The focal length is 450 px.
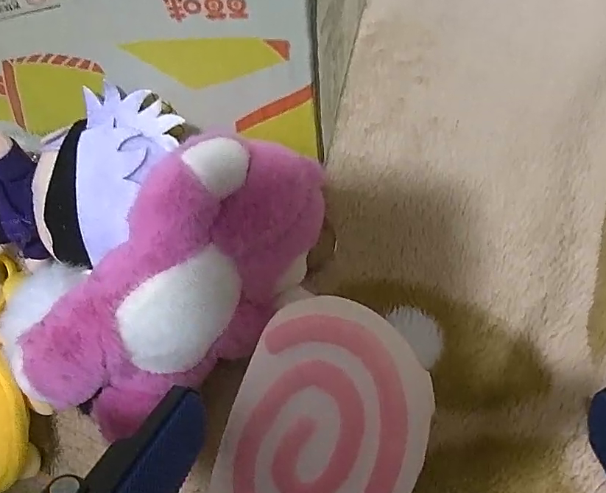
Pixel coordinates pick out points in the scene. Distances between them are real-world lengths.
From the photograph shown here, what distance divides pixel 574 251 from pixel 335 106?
4.69 inches

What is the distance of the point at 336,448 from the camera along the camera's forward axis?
10.7cm

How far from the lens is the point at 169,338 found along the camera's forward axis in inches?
5.04

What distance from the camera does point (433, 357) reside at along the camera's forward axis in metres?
0.16

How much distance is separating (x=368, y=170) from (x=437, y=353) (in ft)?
0.26

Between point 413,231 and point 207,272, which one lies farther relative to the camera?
point 413,231

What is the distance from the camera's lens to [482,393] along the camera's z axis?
15.2 cm

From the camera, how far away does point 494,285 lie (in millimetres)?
166

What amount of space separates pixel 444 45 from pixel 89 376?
216 millimetres

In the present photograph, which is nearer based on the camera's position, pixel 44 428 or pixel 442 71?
pixel 44 428

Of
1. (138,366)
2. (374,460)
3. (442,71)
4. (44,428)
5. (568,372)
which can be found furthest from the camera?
(442,71)

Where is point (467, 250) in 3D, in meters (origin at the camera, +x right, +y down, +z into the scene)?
(0.065, 0.002, 0.172)

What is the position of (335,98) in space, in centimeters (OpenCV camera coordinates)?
(1.2, -6.0, 17.7)

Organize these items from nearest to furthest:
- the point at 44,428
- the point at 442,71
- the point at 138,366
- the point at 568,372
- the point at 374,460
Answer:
the point at 374,460 → the point at 138,366 → the point at 568,372 → the point at 44,428 → the point at 442,71

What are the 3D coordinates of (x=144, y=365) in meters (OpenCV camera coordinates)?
(-0.049, 0.034, 0.128)

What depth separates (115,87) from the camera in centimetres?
14.5

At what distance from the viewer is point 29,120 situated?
177mm

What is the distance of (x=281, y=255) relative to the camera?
0.471ft

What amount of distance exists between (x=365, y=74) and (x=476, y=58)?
5.9cm

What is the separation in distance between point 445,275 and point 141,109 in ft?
0.42

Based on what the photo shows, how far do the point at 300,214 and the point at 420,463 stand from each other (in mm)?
81

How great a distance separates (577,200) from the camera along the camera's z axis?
0.17 meters
